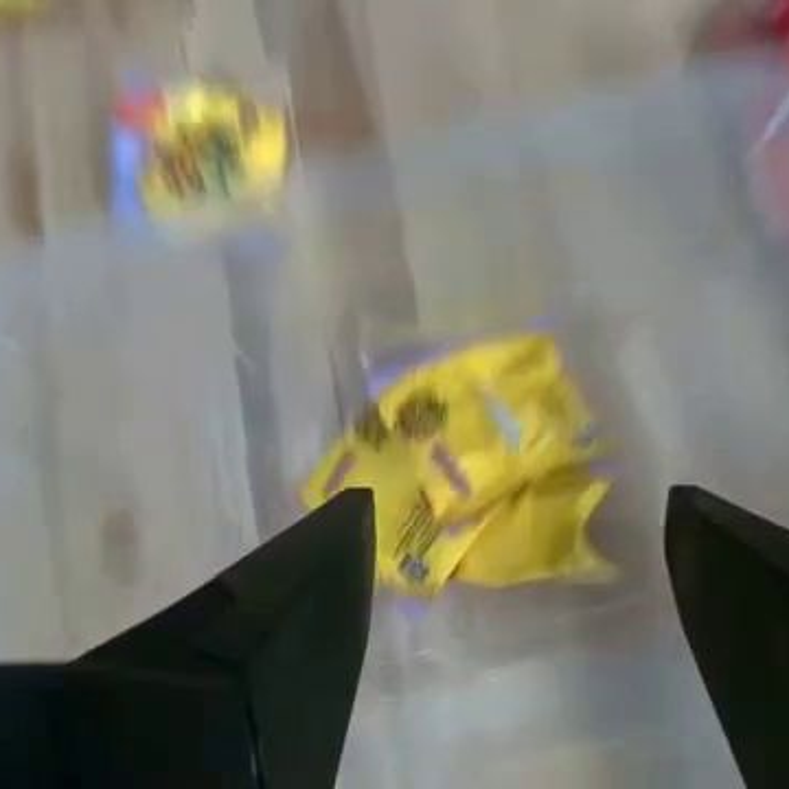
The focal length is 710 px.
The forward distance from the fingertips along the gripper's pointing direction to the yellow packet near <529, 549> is 6 inches.
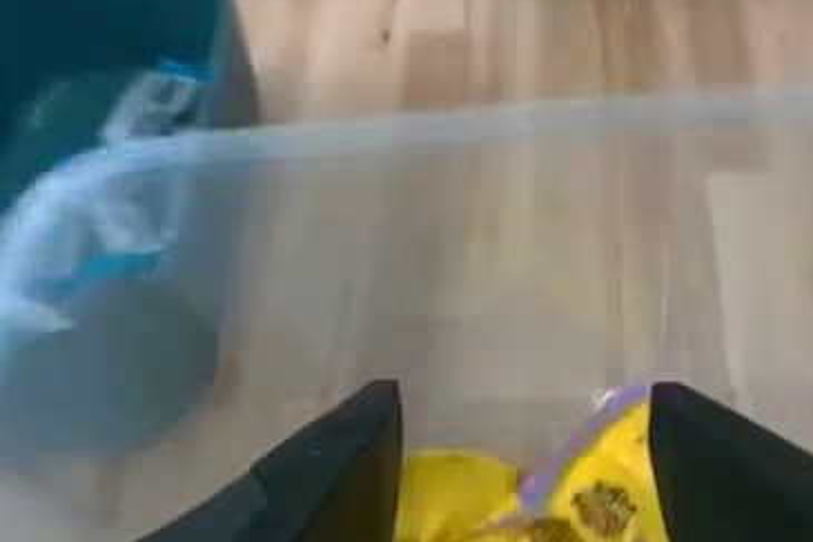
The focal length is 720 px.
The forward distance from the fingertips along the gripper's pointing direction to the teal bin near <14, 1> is 13 inches.
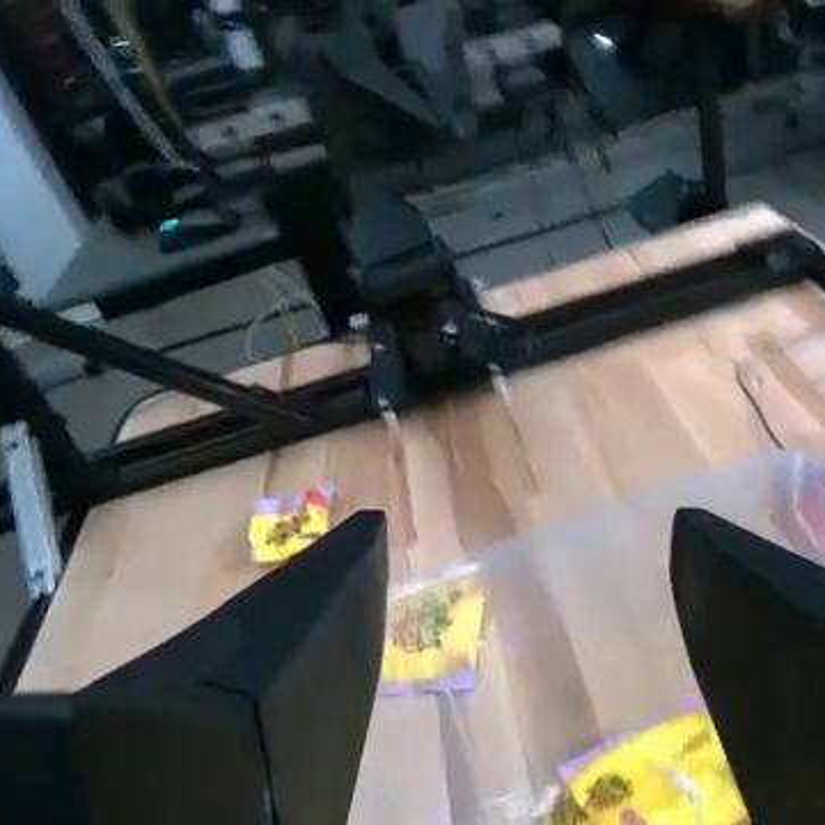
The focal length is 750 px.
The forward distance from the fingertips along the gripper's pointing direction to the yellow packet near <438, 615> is 12 inches.
